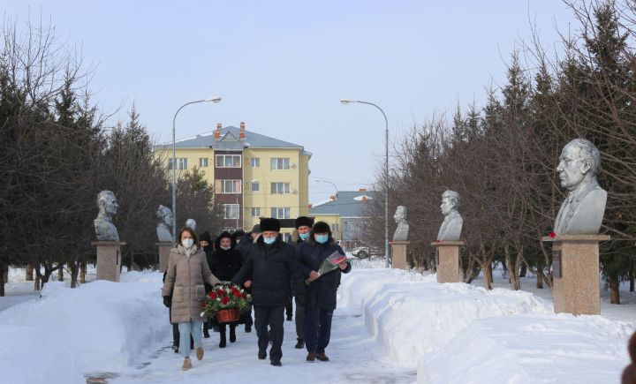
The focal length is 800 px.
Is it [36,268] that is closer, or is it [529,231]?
[529,231]

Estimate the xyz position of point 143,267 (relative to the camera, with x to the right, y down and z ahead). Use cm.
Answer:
(-1054, 459, 4819)

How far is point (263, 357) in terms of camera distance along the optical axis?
1130cm

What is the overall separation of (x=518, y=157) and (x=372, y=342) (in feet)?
30.8

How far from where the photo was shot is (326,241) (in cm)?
1211

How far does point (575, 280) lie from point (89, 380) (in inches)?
247

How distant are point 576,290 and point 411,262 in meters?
38.1

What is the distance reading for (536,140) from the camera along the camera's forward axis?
838 inches

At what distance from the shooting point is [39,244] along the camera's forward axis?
19.4 meters

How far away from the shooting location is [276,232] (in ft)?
37.1

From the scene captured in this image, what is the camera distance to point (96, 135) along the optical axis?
101 ft

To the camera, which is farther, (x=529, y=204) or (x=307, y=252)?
(x=529, y=204)

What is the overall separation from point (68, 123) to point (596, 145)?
19.1m

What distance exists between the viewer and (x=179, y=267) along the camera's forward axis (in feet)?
36.0

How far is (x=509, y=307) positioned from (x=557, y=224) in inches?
55.3

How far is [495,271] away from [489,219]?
31.8 metres

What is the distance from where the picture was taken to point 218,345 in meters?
13.3

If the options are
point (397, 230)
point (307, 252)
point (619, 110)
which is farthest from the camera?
point (397, 230)

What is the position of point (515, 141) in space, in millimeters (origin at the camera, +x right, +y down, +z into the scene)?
(5279, -1346, 21328)

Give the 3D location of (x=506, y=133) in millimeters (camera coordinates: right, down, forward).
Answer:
(5298, -1638, 22406)

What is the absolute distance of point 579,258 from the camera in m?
10.5

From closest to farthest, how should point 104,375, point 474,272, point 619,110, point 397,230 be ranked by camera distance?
point 104,375 → point 619,110 → point 397,230 → point 474,272
